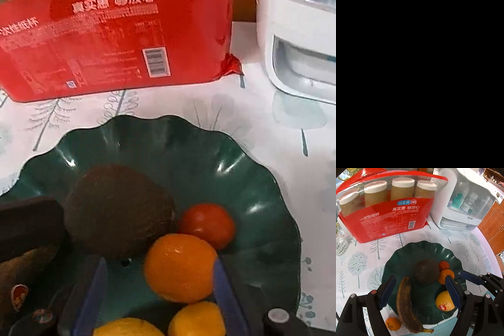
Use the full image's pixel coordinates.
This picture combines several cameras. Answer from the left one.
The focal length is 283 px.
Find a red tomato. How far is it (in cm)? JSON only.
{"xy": [207, 224], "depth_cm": 17.8}
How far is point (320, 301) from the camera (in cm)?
16.5
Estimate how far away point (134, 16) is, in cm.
21.0
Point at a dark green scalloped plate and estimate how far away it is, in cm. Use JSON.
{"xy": [250, 166], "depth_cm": 20.2}
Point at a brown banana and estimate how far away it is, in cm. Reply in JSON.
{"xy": [6, 286], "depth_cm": 16.2}
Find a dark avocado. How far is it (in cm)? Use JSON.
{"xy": [119, 210], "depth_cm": 16.9}
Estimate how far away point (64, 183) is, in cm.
23.6
